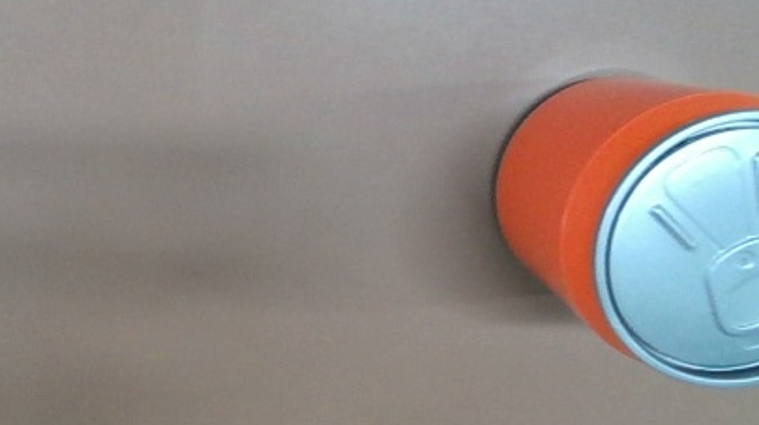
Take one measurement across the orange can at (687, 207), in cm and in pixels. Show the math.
Real size ≈ 17.1 cm
Endpoints: (664, 371), (705, 88)
Size in pixels = √((705 − 664)² + (371 − 88)²) = 286 px
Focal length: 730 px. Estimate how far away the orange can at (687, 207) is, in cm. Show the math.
Depth = focal length × real size ÷ size in pixels = 730 × 17.1 ÷ 286 = 43.6 cm
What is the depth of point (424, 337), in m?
0.650
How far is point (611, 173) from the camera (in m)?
0.424
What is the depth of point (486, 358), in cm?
65.2
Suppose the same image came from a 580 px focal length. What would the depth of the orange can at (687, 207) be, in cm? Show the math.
Depth = focal length × real size ÷ size in pixels = 580 × 17.1 ÷ 286 = 34.7 cm
